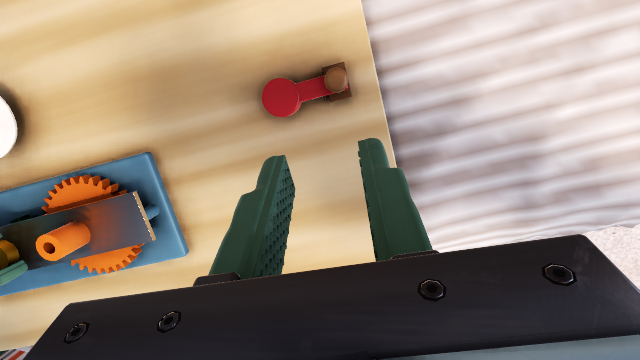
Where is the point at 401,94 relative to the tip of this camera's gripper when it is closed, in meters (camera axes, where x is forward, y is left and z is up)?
(0.143, -0.072, 0.071)

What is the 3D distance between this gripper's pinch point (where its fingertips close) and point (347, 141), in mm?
151

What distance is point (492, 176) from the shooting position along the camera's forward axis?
314 millimetres

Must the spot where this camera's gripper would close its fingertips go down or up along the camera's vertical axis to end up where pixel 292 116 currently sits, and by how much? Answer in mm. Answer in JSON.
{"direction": "up", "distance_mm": 52}

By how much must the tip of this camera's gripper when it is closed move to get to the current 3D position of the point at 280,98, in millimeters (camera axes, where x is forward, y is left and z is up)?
(125, 36, 63)

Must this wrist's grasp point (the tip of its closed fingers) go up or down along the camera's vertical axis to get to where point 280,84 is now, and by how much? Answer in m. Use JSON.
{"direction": "up", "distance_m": 0.074}

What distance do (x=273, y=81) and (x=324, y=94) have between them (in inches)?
1.75

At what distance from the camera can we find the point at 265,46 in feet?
0.94

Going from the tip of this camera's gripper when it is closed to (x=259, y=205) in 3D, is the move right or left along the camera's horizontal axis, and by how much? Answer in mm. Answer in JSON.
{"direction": "left", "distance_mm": 24}

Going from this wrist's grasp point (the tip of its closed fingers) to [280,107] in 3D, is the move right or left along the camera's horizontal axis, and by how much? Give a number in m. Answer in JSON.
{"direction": "left", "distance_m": 0.036}

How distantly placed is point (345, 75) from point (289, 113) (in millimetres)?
64

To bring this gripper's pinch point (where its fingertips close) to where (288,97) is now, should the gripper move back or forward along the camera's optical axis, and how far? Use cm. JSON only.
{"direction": "forward", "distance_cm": 12.4}

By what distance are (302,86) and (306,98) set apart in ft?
0.03

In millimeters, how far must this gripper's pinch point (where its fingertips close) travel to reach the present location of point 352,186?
160

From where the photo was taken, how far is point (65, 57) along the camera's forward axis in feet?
0.99

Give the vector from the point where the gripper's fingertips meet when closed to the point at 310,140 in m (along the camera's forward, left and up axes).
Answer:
(0.149, 0.011, 0.030)

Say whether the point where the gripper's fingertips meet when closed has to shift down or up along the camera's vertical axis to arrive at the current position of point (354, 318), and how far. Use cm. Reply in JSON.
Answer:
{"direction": "down", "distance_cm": 3.0}

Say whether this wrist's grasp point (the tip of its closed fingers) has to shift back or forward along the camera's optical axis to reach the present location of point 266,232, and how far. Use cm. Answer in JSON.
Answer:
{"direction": "back", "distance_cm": 4.8}

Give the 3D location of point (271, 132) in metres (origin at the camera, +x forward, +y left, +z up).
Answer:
(0.303, 0.045, 0.044)

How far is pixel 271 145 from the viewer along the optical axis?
0.31m
